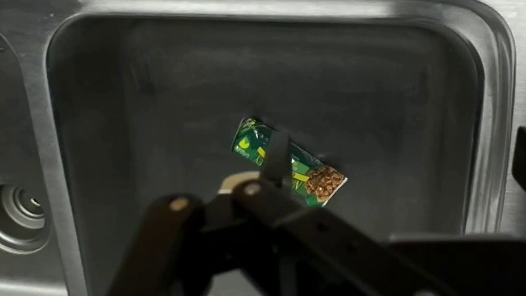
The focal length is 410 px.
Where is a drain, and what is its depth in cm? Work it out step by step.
Position in the image: (8, 209)
Opposite edges: (0, 247), (21, 188)
Apparent size = √((21 − 0)² + (247 − 188)²) = 63 px
True size ≈ 9.1 cm
Depth = focal length × true size ÷ apparent size = 410 × 9.1 ÷ 63 = 59.2 cm
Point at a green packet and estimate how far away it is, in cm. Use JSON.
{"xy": [317, 180], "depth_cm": 47.7}
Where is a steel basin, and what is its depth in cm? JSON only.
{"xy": [390, 58], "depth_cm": 43.7}
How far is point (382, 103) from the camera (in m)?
0.454
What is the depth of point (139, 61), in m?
0.458
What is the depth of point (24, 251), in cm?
57.6
